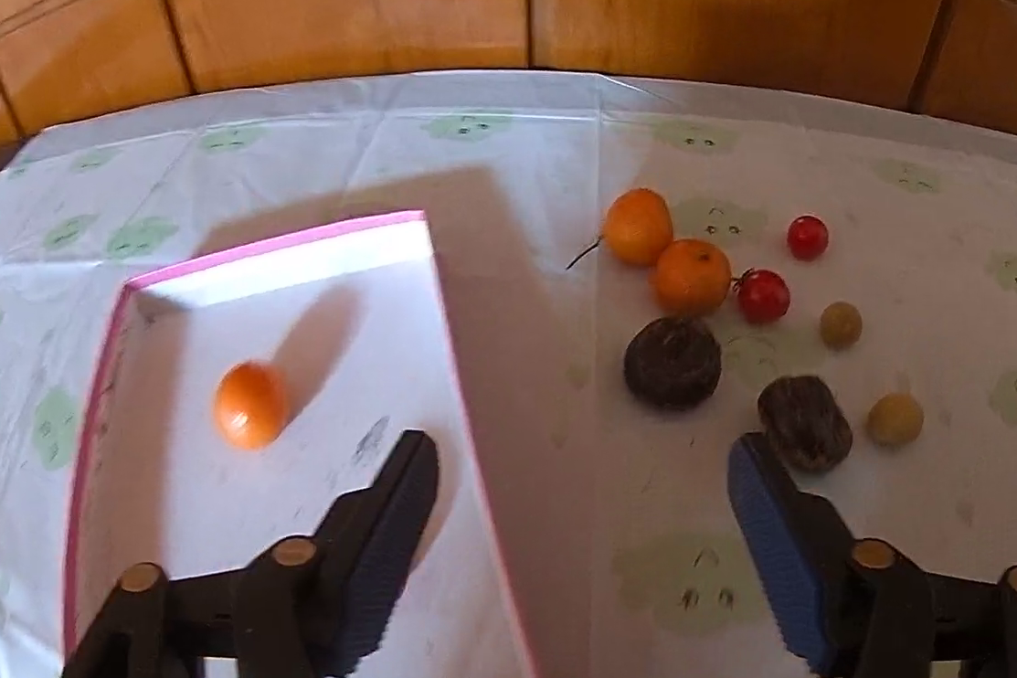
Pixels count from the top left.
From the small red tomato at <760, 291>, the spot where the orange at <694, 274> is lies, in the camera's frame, 4 centimeters to the left, 1 centimeter up and 1 centimeter back.
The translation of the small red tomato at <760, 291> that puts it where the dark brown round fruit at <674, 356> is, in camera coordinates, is 5 centimeters to the left, 3 centimeters down and 4 centimeters back.
